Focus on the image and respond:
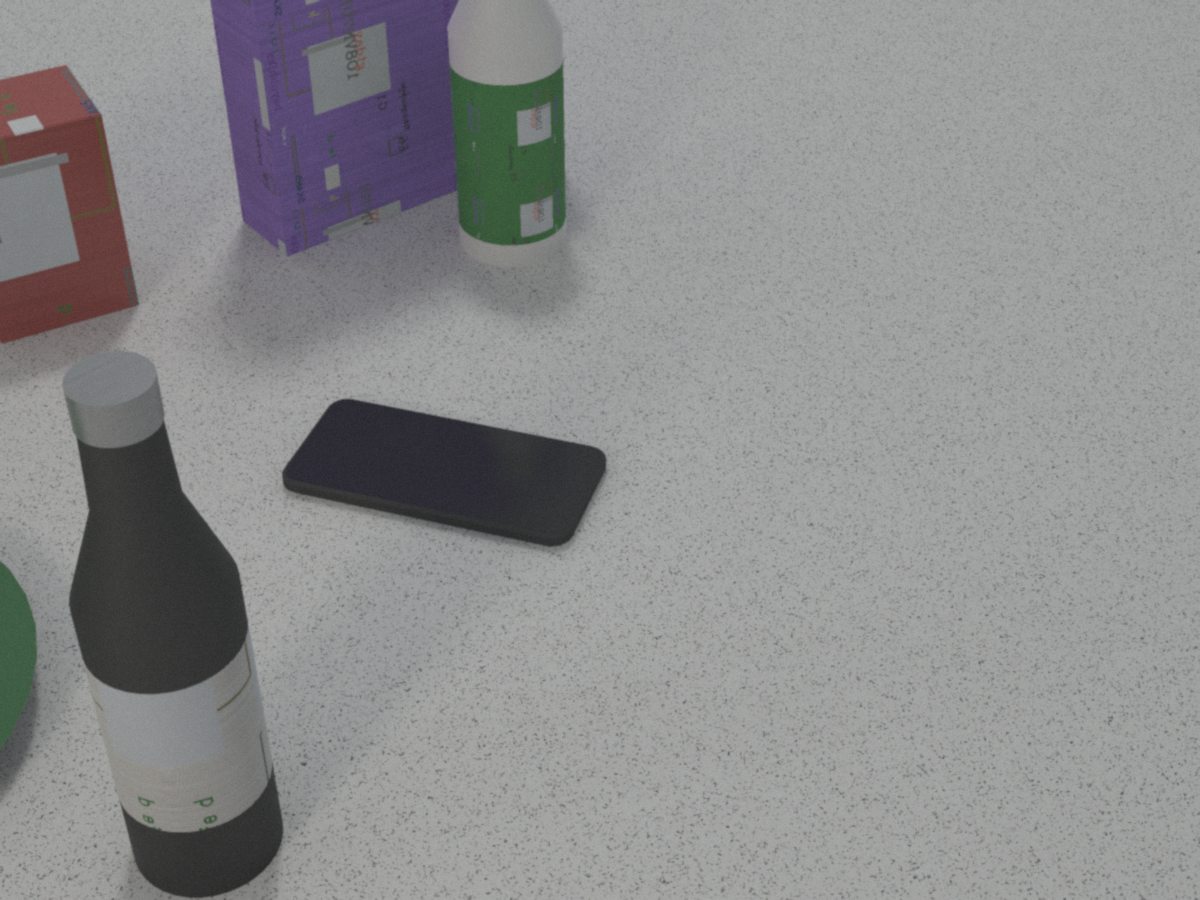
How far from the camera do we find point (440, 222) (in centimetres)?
109.0

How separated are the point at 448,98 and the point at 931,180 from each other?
309 millimetres

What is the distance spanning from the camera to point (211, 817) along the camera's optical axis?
0.671m

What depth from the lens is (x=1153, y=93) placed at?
1220mm

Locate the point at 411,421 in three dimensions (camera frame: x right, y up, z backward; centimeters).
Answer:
(-9.8, 1.5, -92.2)

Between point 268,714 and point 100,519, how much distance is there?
7.87 inches

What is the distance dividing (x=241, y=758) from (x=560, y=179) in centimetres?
47.4

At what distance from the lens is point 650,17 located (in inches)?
51.75

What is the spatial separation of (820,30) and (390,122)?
388 millimetres

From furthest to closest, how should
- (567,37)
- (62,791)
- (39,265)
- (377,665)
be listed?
1. (567,37)
2. (39,265)
3. (377,665)
4. (62,791)

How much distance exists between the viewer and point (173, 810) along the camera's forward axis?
66.5 cm

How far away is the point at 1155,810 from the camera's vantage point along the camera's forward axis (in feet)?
2.398

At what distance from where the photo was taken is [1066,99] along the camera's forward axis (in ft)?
3.980

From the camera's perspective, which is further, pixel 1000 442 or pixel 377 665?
pixel 1000 442

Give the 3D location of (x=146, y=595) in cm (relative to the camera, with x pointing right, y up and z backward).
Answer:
(-15.4, -4.9, -60.5)

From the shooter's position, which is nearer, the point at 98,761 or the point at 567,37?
the point at 98,761

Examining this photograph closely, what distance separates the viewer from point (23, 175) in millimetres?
941
